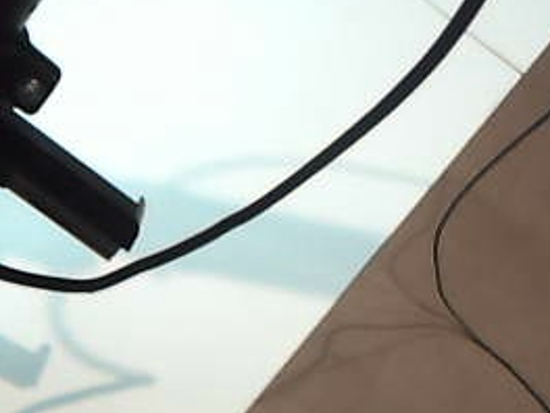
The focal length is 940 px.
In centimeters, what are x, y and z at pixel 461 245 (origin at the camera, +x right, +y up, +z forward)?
(31.7, -6.8, 165.9)

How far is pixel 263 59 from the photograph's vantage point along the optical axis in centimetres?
51.2

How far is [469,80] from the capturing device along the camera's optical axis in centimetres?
57.2

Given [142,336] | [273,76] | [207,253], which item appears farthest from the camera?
[273,76]

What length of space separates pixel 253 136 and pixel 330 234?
0.064m

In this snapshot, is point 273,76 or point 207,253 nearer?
point 207,253

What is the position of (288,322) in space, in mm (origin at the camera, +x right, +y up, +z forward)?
(6, -50, 407)

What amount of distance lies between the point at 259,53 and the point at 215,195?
10.9 cm

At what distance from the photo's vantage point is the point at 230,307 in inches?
15.75

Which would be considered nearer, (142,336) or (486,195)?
(142,336)

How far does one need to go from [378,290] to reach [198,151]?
1.100m

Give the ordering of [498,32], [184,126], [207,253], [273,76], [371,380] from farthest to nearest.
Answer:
[371,380], [498,32], [273,76], [184,126], [207,253]

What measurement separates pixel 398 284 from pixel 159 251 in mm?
1176

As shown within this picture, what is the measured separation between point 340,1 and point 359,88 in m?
0.072

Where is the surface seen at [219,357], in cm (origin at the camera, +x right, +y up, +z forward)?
(-2.2, -6.2, 38.2)

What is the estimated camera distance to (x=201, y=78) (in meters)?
0.484

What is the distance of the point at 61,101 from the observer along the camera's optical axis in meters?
0.437

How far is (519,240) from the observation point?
67.94 inches

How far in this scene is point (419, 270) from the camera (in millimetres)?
1586

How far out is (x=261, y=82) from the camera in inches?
19.69

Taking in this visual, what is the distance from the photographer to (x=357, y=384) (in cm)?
139.5

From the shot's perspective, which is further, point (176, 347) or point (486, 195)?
point (486, 195)

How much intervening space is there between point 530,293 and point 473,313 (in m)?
0.137
